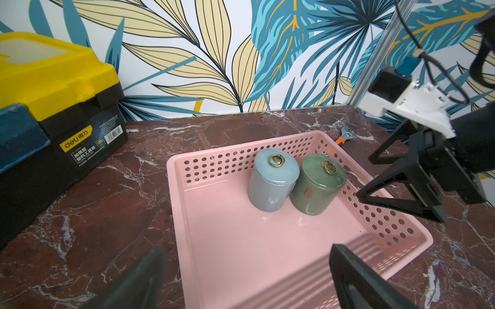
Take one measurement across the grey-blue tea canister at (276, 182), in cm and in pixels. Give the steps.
Physical size ≈ 7.1 cm
Edge pixels: (252, 172), (292, 189)
Apparent size = √((292 − 252)² + (189 − 172)²) = 43 px
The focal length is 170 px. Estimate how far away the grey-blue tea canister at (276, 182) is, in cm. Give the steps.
Distance = focal length × physical size ÷ apparent size = 170 × 7.1 ÷ 43 = 28.1 cm
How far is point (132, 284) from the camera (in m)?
0.069
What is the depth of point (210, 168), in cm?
32.7
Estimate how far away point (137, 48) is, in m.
0.391
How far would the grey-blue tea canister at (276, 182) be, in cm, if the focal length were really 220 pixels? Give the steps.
Distance = focal length × physical size ÷ apparent size = 220 × 7.1 ÷ 43 = 36.3 cm
